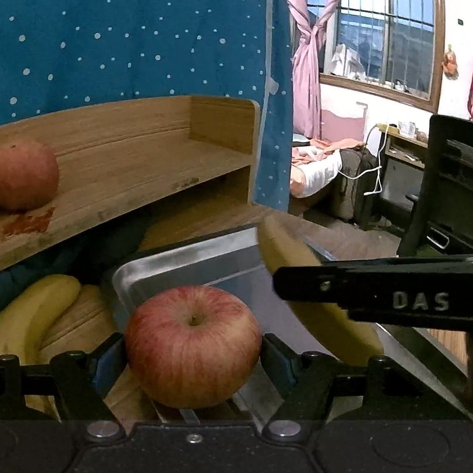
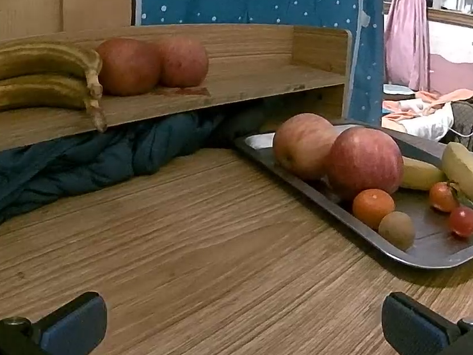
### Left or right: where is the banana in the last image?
left

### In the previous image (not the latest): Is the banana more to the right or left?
right

